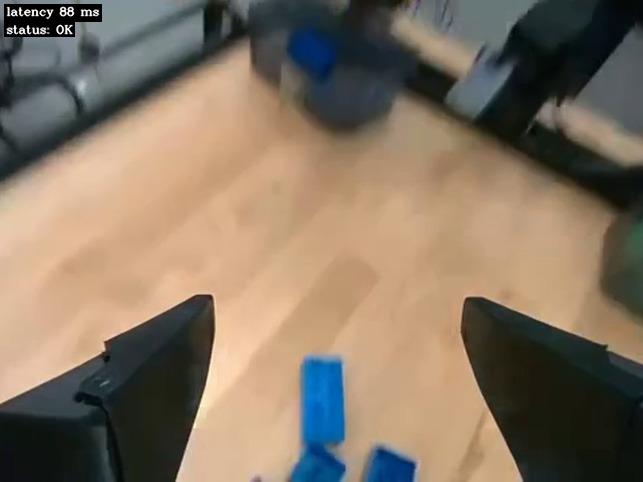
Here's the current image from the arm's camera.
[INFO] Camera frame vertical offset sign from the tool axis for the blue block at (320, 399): down
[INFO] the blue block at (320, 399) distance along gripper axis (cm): 18.8
